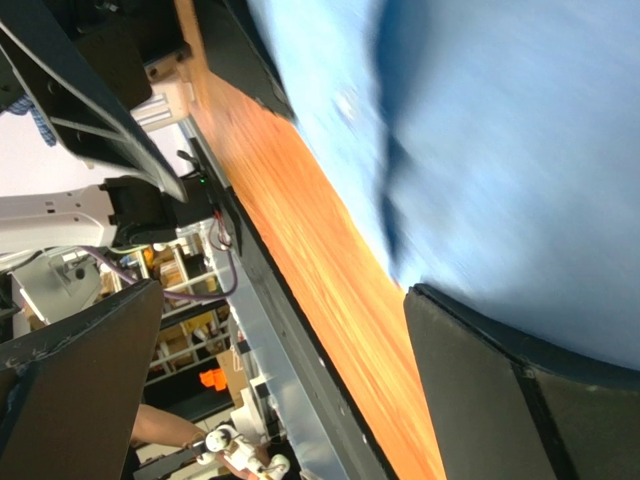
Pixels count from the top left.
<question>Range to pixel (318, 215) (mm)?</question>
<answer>261 millimeters</answer>
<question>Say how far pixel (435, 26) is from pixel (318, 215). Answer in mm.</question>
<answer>157 millimeters</answer>
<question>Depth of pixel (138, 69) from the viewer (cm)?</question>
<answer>23.3 centimeters</answer>
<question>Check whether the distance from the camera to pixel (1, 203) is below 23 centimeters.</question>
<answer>no</answer>
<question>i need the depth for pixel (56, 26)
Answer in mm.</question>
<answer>170 millimeters</answer>
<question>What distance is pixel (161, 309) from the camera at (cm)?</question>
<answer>14.7 centimeters</answer>
